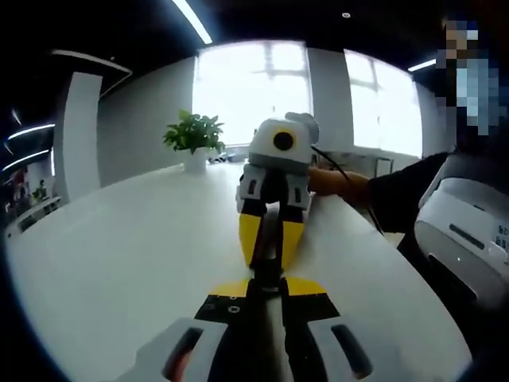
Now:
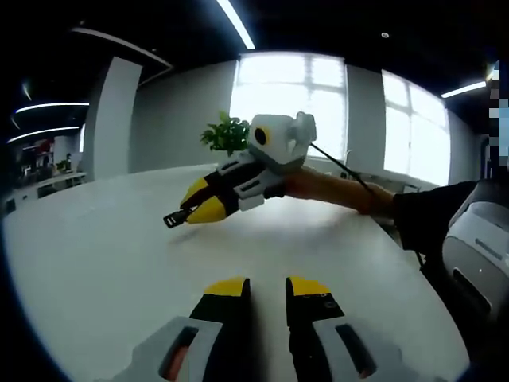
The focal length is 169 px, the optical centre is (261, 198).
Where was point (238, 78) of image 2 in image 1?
[197, 74]
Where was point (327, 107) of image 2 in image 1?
[290, 91]
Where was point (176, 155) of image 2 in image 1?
[144, 161]
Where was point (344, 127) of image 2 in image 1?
[309, 109]
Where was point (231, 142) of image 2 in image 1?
[192, 139]
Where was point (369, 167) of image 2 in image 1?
[339, 145]
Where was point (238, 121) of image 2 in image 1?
[199, 117]
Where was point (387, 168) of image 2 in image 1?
[357, 144]
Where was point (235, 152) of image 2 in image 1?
[199, 150]
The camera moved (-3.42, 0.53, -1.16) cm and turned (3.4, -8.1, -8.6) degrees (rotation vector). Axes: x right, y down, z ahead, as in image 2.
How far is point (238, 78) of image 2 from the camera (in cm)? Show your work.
In image 1: (197, 74)
Lens distortion: too large to triangulate
Depth by eye ≈ 242.2 cm
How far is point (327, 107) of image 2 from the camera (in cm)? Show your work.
In image 1: (290, 91)
Lens distortion: too large to triangulate
Depth by eye ≈ 224.6 cm
